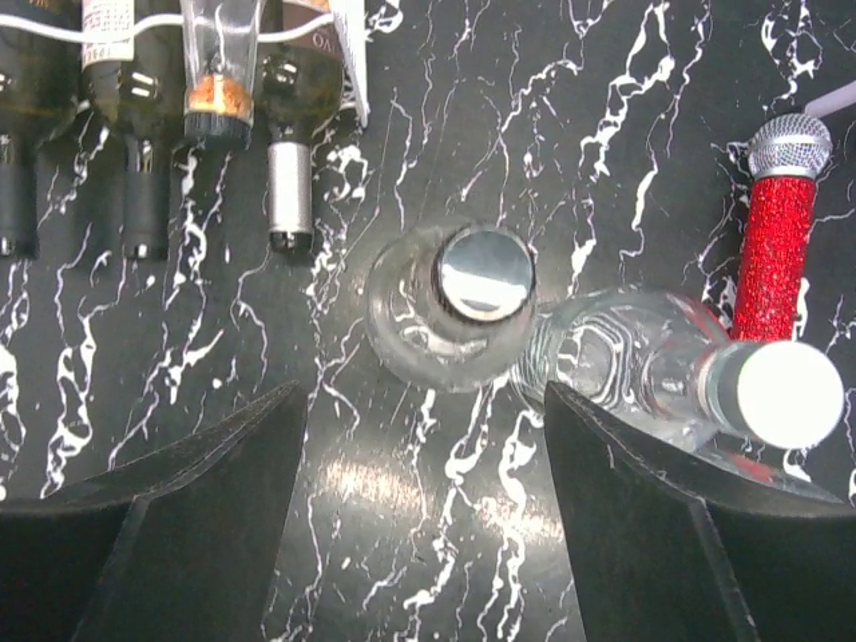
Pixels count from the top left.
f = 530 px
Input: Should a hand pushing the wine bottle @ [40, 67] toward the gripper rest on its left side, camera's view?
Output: yes
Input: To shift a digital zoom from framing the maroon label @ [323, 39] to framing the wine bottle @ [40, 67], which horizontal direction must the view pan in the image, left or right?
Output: left
